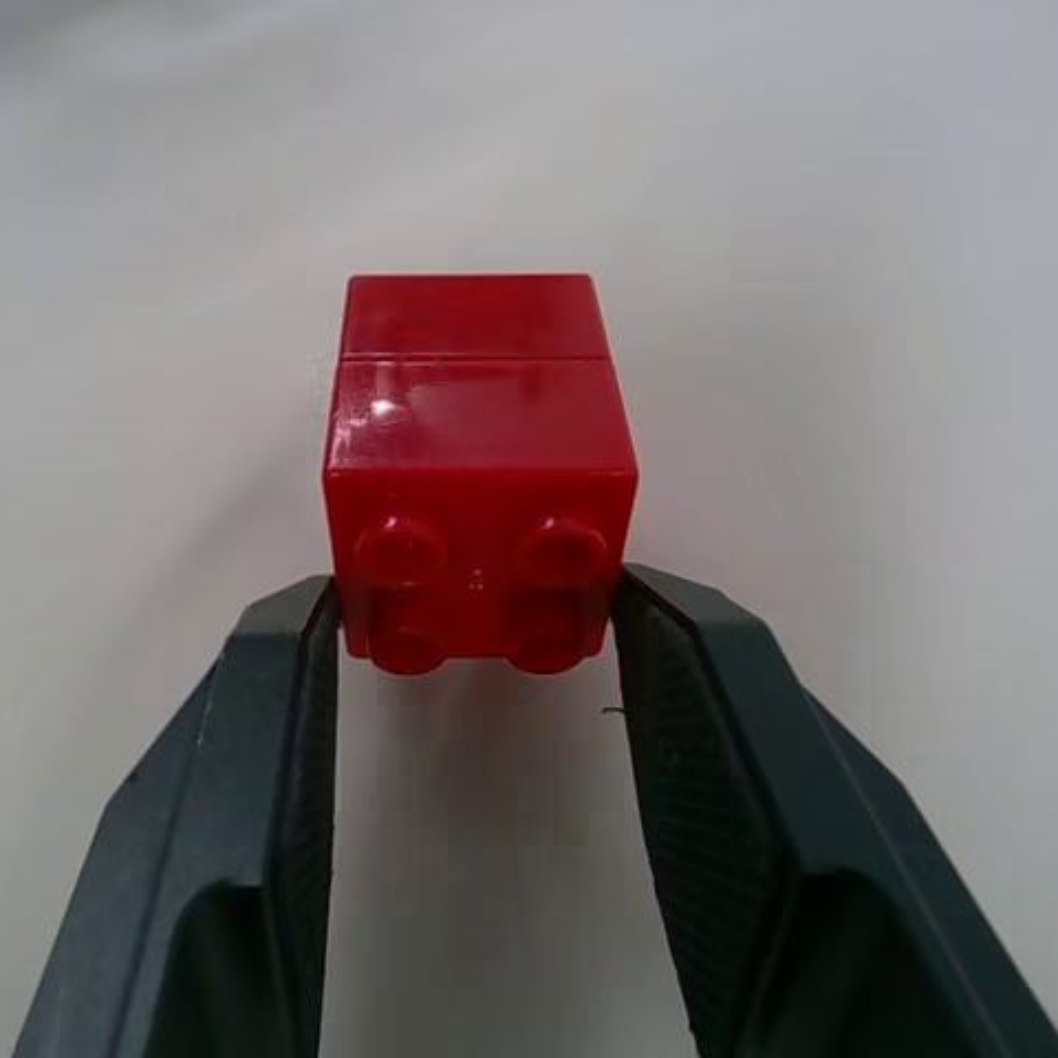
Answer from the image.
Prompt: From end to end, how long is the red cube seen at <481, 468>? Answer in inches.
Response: 1.9 in or so.

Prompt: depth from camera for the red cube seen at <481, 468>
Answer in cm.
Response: It's roughly 8.8 cm from the lens.

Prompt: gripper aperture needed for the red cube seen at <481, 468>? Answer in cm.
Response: Around 3.2 cm across.

